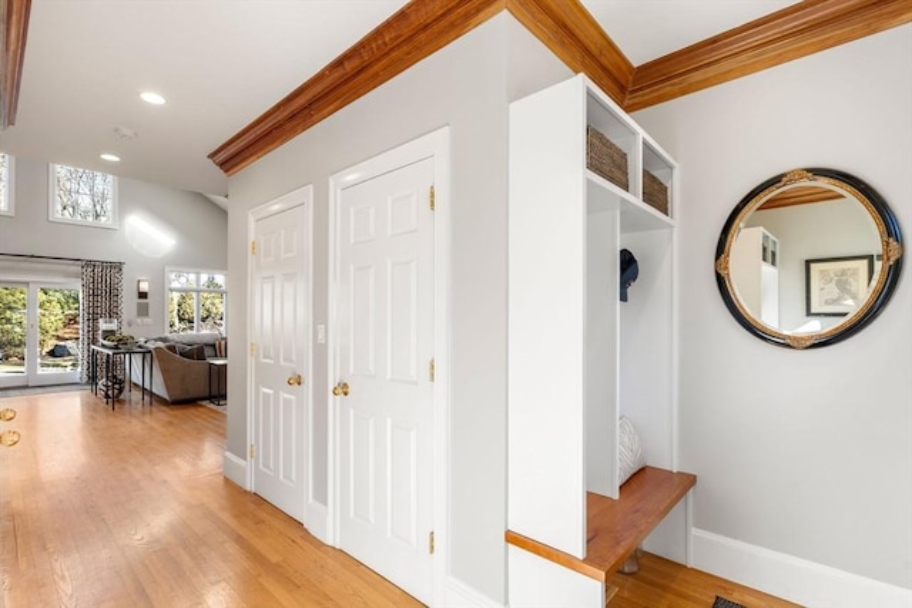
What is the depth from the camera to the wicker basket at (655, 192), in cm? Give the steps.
Opposite edges: (643, 170), (668, 215)
Actual span across the line of sight ≈ 25.6 cm
Span in the image = sqrt((668 - 643)^2 + (215 - 170)^2) = 51 px
Focal length ≈ 450 px
Distance from the camera = focal length * actual span / span in the image = 450 * 25.6 / 51 = 225.9 cm
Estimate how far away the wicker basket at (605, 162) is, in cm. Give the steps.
Opposite edges: (588, 125), (628, 191)
Actual span across the line of sight ≈ 30.1 cm
Span in the image = sqrt((628 - 588)^2 + (191 - 125)^2) = 77 px
Distance from the camera = focal length * actual span / span in the image = 450 * 30.1 / 77 = 175.9 cm
